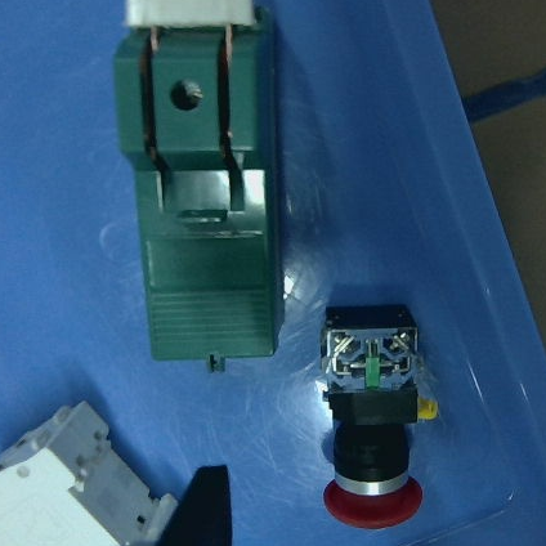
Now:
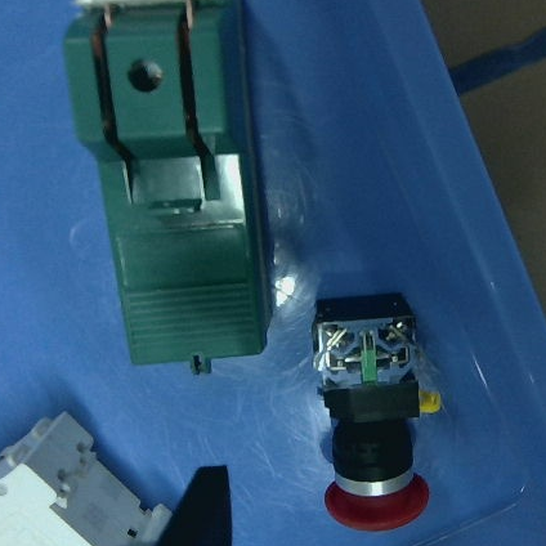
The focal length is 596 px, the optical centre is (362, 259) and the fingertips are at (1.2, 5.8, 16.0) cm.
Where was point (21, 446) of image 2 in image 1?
[43, 431]
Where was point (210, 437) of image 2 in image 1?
[219, 432]
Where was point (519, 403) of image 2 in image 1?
[511, 415]
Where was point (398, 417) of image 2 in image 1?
[397, 422]
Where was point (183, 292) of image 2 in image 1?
[204, 295]
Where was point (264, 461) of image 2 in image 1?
[268, 458]
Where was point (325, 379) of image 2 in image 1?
[330, 382]
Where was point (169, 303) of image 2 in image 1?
[190, 304]
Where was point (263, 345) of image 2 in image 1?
[274, 348]
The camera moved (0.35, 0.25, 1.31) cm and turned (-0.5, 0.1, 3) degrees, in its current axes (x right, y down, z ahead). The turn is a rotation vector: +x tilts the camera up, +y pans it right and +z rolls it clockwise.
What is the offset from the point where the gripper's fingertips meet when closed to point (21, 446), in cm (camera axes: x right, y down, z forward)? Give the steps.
Same point in image 1: (43, 431)
Lens distortion: small
With the camera's turn undone = (43, 431) rotated by (0.5, -0.1, -3) degrees = (52, 442)
Parallax in x = 52 - 21 = 31 px
Pixels from centre = 52 - 362 = -310 px
Depth = (focal length * move right - pixels from centre * move ahead) / parallax = (596 * 0.35 - (-310) * 1.31) / 31 = (208.6 - (-406.1)) / 31 = 614.7 / 31 = 19.8 cm
Right of the camera = (x - centre x) * depth / focal length = (21 - 362) * 19.8 / 596 = -11.3 cm
Down from the camera = (y - centre y) * depth / focal length = (446 - 259) * 19.8 / 596 = 6.2 cm
From the fingertips = (right, down, depth) - fingertips = (-11.3, 6.2, 19.8) - (1.2, 5.8, 16.0) = (-12.5, 0.4, 3.8) cm
Between the fingers? no
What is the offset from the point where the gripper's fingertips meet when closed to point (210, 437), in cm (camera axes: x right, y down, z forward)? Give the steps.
Same point in image 1: (219, 432)
Lens distortion: small
With the camera's turn undone = (219, 432) rotated by (0.5, -0.1, -3) degrees = (227, 434)
Parallax in x = 227 - 210 = 17 px
Pixels from centre = 227 - 362 = -135 px
Depth = (focal length * move right - pixels from centre * move ahead) / parallax = (596 * 0.35 - (-135) * 1.31) / 17 = (208.6 - (-176.85)) / 17 = 385.45 / 17 = 22.7 cm
Right of the camera = (x - centre x) * depth / focal length = (210 - 362) * 22.7 / 596 = -5.8 cm
Down from the camera = (y - centre y) * depth / focal length = (437 - 259) * 22.7 / 596 = 6.8 cm
From the fingertips = (right, down, depth) - fingertips = (-5.8, 6.8, 22.7) - (1.2, 5.8, 16.0) = (-7.0, 1.0, 6.7) cm
Between the fingers? no
